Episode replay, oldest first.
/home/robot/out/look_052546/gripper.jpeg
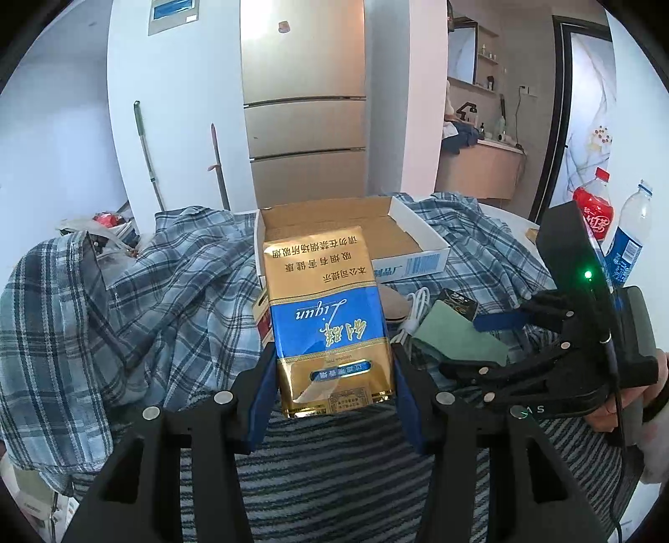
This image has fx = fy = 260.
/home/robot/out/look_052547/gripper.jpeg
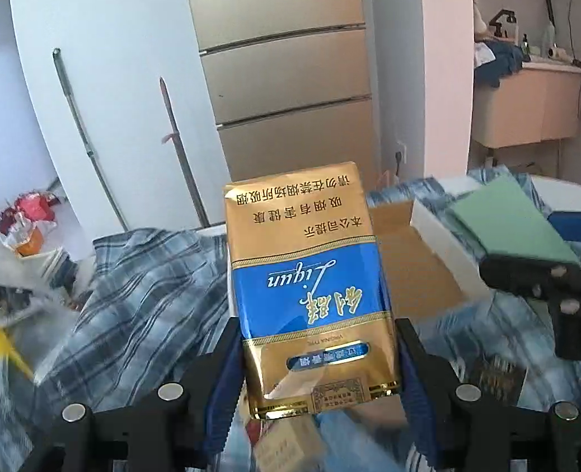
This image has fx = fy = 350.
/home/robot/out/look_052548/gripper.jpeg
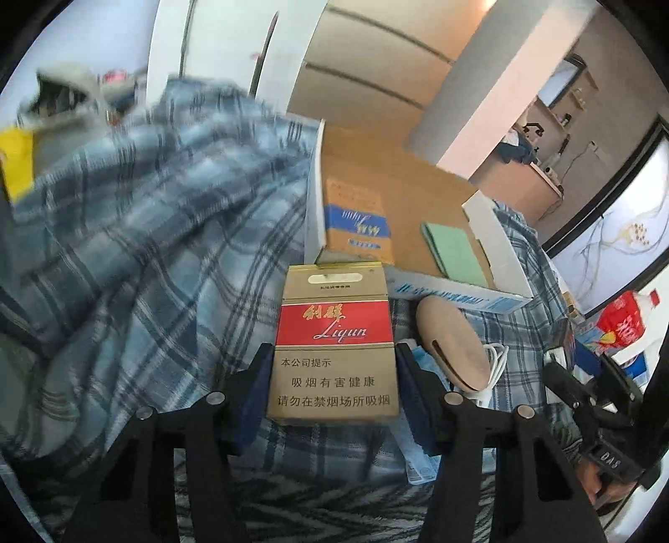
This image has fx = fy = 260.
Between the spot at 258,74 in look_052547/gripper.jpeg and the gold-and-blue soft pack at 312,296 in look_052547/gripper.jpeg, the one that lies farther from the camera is the spot at 258,74 in look_052547/gripper.jpeg.
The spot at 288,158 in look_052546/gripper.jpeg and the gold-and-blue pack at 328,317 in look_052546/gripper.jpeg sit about 107.6 cm from each other.
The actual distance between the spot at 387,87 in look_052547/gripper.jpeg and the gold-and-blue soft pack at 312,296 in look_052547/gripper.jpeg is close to 160.4 cm.
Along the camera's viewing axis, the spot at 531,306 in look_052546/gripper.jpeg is 17.8 cm out.
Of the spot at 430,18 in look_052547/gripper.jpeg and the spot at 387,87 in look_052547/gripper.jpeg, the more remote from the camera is the spot at 387,87 in look_052547/gripper.jpeg.
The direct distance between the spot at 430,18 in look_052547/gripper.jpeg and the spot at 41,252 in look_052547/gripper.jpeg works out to 272.6 cm.
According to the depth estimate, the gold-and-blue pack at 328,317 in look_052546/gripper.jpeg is 11.1 cm from the camera.
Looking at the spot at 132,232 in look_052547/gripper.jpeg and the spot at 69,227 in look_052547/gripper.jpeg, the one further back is the spot at 69,227 in look_052547/gripper.jpeg.
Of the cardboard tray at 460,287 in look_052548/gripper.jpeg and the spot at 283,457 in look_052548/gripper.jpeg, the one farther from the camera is the cardboard tray at 460,287 in look_052548/gripper.jpeg.
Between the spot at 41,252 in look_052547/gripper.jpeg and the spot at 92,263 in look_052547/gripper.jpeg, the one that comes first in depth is the spot at 92,263 in look_052547/gripper.jpeg.
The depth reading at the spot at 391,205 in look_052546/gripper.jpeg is 44.6 cm.
